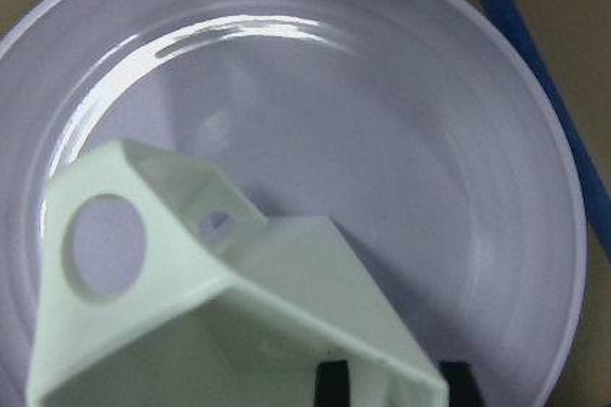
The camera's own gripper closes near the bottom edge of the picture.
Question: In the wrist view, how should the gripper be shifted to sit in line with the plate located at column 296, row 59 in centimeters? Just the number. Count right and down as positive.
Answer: (-3.0, -8.3)

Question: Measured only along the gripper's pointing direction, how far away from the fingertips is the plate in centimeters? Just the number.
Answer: 6.4

